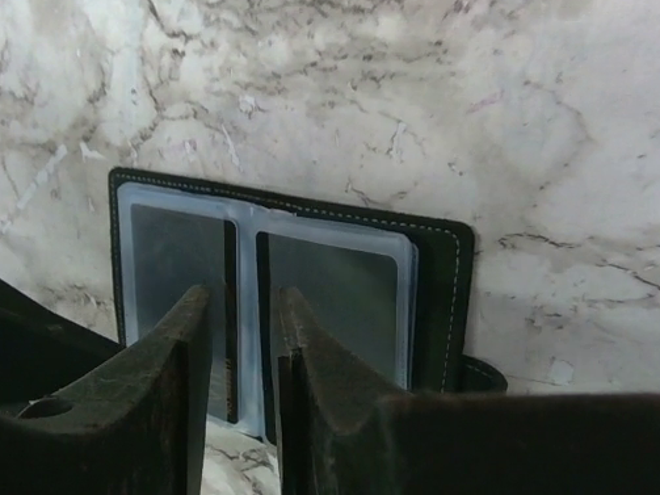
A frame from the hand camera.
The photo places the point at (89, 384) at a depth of 81 mm.
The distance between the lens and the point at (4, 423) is 34 mm.
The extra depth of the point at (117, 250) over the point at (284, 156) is 49 mm.
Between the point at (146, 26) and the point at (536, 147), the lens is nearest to the point at (536, 147).
